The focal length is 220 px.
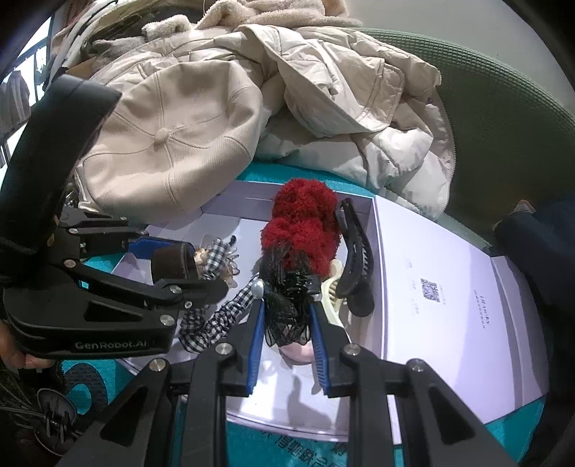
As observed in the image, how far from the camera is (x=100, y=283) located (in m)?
0.077

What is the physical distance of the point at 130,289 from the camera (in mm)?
87

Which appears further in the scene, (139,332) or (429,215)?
(429,215)

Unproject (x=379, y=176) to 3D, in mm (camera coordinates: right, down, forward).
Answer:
(129, -99, 273)

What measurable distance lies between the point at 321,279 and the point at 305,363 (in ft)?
0.233

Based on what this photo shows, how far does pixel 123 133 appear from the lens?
0.616 feet

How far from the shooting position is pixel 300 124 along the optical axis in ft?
0.913

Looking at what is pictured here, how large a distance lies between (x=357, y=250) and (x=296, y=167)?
17.5 centimetres

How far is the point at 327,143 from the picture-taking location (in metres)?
0.273

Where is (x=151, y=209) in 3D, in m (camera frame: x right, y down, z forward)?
(-0.124, -0.035, 0.173)

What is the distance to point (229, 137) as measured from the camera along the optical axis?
0.180 metres

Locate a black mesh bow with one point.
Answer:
[285,308]

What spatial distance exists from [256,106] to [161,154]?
11.7 cm

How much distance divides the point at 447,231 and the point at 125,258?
35.8 cm

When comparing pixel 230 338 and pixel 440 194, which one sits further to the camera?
pixel 440 194

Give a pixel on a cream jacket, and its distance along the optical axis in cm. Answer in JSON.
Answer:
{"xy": [341, 89], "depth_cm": 25.7}

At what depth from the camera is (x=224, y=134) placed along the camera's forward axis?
0.189 metres

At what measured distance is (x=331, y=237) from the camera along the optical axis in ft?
0.667

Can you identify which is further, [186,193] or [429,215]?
[429,215]
